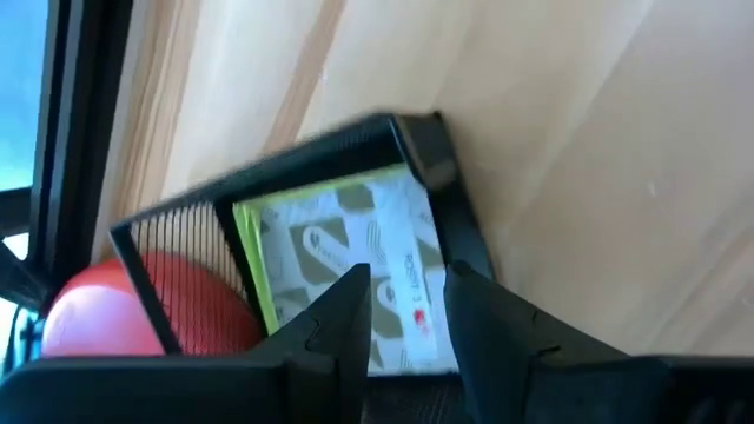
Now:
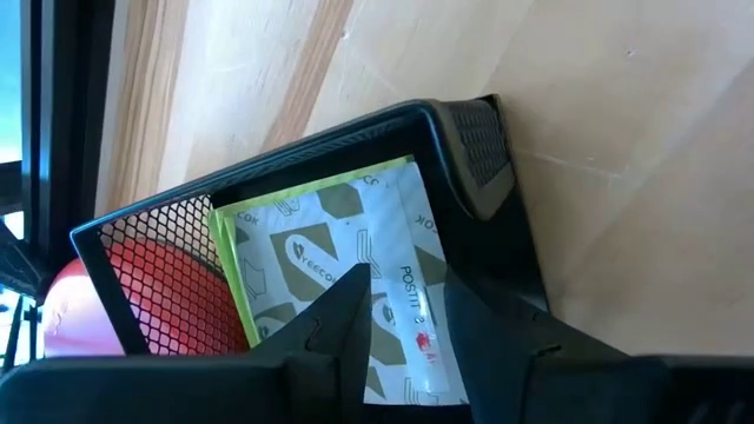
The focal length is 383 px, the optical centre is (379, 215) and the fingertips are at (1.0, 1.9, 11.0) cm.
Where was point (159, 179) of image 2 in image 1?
[161, 196]
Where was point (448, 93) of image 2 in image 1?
[404, 109]
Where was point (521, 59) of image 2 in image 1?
[457, 85]
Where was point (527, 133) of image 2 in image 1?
[465, 142]
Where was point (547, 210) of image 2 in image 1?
[484, 201]
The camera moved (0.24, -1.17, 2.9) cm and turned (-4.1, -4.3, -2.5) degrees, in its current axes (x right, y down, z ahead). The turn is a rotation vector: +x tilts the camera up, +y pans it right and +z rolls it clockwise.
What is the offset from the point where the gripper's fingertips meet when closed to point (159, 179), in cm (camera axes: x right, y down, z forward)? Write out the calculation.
In image 1: (161, 196)
Lens distortion: small
Without the rotation = (161, 196) rotated by (4.1, 4.3, 2.5) degrees = (198, 161)
Disparity in x = 198 - 159 = 39 px
Pixels from centre = 198 - 379 = -181 px
Depth = (focal length · move right - pixels from centre · move ahead) / disparity = (383 · 0.24 - (-181) · 2.9) / 39 = (91.92 - (-524.9)) / 39 = 616.82 / 39 = 15.8 cm
Right of the camera = (x - centre x) · depth / focal length = (159 - 379) · 15.8 / 383 = -9.1 cm
Down from the camera = (y - centre y) · depth / focal length = (179 - 215) · 15.8 / 383 = -1.5 cm
From the fingertips = (right, down, depth) - fingertips = (-9.1, -1.5, 15.8) - (1.0, 1.9, 11.0) = (-10.1, -3.4, 4.8) cm
Between the fingers? no
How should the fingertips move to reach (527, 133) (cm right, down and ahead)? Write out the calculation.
In image 1: (465, 142)
Lens distortion: small
Without the rotation = (465, 142) rotated by (4.1, 4.3, 2.5) degrees = (501, 116)
Disparity in x = 501 - 527 = -26 px
Pixels from centre = 501 - 379 = 122 px
Depth = (focal length · move right - pixels from centre · move ahead) / disparity = (383 · 0.24 - 122 · 2.9) / (-26) = (91.92 - 353.8) / (-26) = -261.88 / (-26) = 10.1 cm
Right of the camera = (x - centre x) · depth / focal length = (527 - 379) · 10.1 / 383 = 3.9 cm
Down from the camera = (y - centre y) · depth / focal length = (133 - 215) · 10.1 / 383 = -2.2 cm
From the fingertips = (right, down, depth) - fingertips = (3.9, -2.2, 10.1) - (1.0, 1.9, 11.0) = (2.9, -4.1, -0.9) cm
Between the fingers? no
